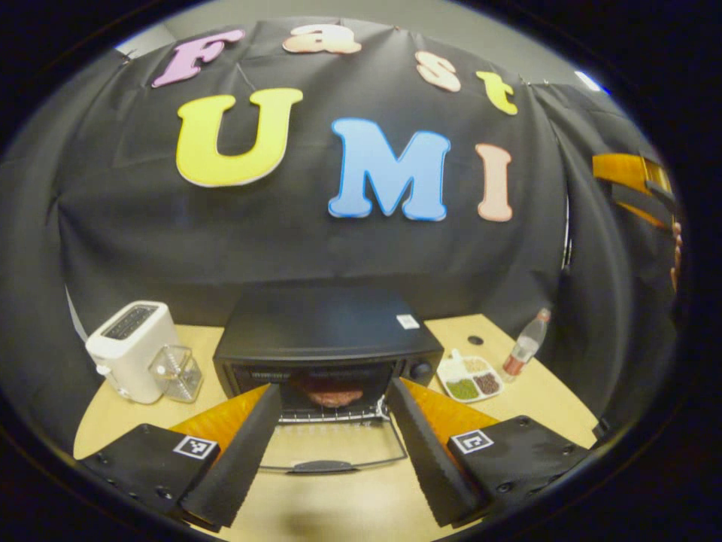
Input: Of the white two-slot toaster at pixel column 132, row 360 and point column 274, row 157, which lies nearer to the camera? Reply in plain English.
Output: The closer one is the white two-slot toaster at pixel column 132, row 360.
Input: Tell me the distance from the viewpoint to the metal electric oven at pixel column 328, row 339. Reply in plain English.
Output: The camera is 34.2 cm from the metal electric oven at pixel column 328, row 339.
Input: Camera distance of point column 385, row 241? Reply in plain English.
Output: Point column 385, row 241 sits about 63.8 cm away.
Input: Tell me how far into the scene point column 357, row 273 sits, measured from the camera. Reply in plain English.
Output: Roughly 64.9 cm.
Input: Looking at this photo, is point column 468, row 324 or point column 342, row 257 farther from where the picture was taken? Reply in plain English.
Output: Point column 468, row 324 lies farther out.
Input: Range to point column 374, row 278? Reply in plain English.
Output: Close to 66.7 cm.
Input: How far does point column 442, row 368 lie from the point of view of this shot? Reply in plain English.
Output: Roughly 51.5 cm from the viewpoint.
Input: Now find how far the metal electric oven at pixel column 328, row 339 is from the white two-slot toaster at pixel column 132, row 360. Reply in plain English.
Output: roughly 36.9 cm
